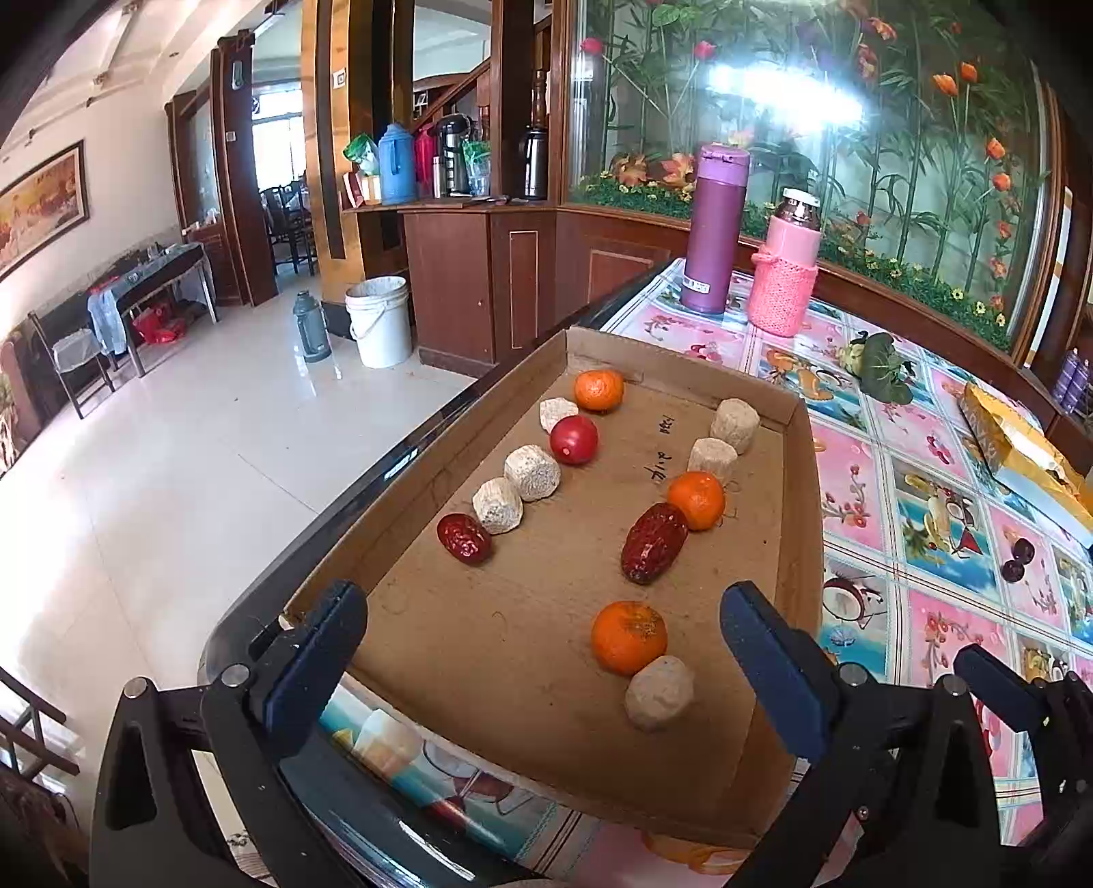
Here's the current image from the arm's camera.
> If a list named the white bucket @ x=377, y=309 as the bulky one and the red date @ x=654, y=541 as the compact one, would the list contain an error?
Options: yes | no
no
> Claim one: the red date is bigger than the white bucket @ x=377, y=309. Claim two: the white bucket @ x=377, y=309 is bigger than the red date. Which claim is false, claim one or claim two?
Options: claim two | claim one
claim one
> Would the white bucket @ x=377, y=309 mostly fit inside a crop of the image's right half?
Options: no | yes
no
